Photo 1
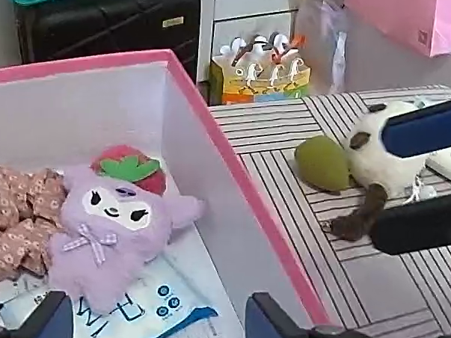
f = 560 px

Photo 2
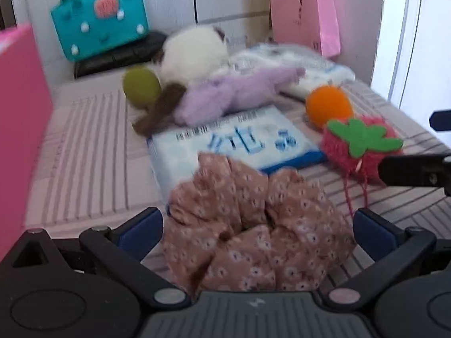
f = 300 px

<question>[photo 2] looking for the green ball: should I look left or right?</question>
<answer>left</answer>
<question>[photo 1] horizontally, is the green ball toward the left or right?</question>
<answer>right</answer>
